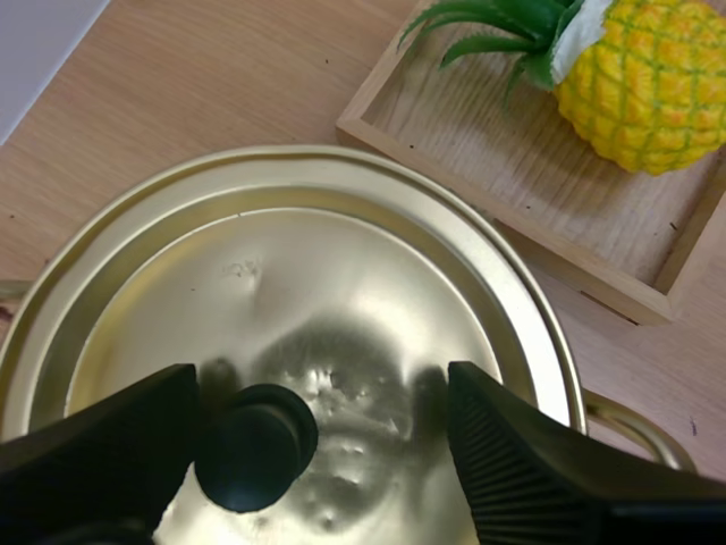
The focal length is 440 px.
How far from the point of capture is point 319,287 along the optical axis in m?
0.137

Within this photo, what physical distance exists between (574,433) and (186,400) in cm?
9.7

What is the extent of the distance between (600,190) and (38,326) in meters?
0.219

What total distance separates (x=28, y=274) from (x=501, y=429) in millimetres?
228

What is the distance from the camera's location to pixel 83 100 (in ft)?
0.725

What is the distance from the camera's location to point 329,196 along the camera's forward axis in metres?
0.135

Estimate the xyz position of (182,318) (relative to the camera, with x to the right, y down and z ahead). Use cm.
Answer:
(-6.0, 1.6, 13.9)

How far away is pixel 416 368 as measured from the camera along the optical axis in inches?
5.22

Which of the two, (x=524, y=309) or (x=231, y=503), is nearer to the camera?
(x=231, y=503)

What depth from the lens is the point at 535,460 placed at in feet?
0.237

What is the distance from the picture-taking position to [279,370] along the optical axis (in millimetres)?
134

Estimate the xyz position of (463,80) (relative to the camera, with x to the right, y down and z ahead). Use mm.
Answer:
(44, -89, 206)

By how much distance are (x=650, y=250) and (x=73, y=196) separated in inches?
10.69

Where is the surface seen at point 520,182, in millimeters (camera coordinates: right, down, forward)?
(68, -39, 199)

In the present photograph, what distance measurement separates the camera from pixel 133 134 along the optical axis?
218mm

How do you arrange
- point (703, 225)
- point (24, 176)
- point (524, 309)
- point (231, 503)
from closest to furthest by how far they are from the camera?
point (231, 503) < point (524, 309) < point (703, 225) < point (24, 176)

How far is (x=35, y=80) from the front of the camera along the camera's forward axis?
22.0 centimetres

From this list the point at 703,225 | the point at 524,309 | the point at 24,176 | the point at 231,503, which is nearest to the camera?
the point at 231,503

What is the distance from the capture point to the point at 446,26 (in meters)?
0.209

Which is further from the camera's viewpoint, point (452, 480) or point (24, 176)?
point (24, 176)

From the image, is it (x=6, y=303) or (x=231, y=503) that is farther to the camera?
(x=6, y=303)

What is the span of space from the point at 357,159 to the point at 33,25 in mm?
211

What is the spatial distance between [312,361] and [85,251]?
0.076 meters
